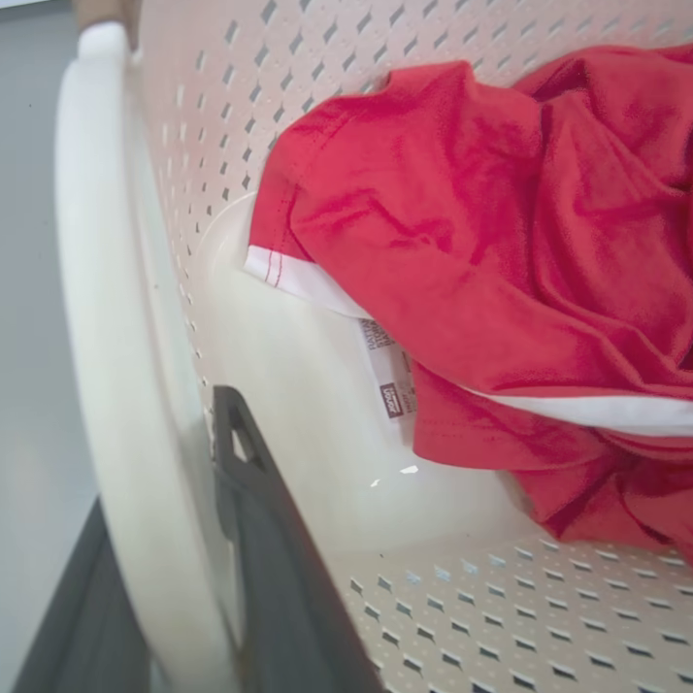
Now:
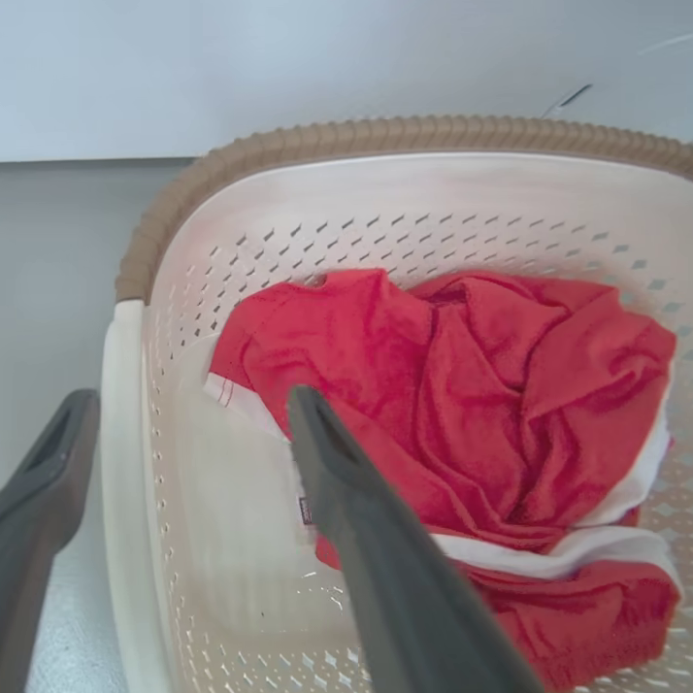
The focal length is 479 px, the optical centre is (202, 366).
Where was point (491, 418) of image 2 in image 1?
[644, 235]
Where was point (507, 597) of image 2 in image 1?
out of view
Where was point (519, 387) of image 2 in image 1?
[684, 183]
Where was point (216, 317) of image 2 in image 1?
[248, 169]
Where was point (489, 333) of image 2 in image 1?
[629, 119]
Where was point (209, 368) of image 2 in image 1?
[248, 240]
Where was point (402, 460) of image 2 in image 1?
[527, 308]
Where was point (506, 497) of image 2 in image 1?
[678, 336]
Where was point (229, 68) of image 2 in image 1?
out of view
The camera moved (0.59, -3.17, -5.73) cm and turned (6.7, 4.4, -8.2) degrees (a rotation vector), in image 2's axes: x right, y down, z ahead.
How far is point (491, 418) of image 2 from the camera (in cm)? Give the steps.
Match in image 1: (644, 235)
Lens distortion: too large to triangulate
Depth by eye ≈ 24.2 cm
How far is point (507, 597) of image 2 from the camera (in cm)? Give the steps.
Match in image 1: out of view, so can't triangulate
Depth by eye ≈ 21.9 cm
